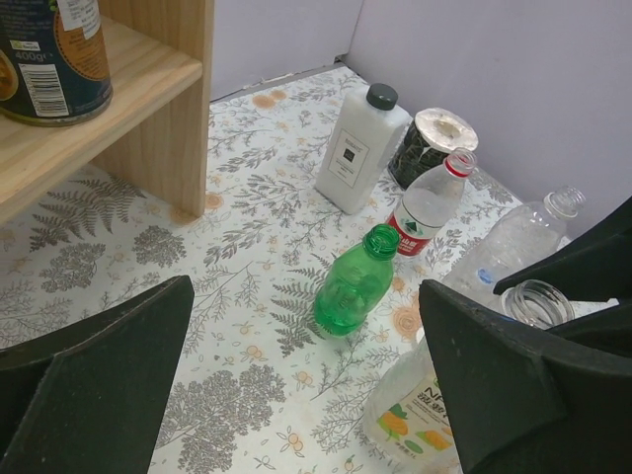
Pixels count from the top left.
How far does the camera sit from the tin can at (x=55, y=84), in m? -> 0.228 metres.
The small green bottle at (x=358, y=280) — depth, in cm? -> 35.9 centimetres.
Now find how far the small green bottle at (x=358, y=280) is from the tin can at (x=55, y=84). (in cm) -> 27.0 centimetres.
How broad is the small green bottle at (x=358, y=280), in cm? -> 5.8 centimetres.
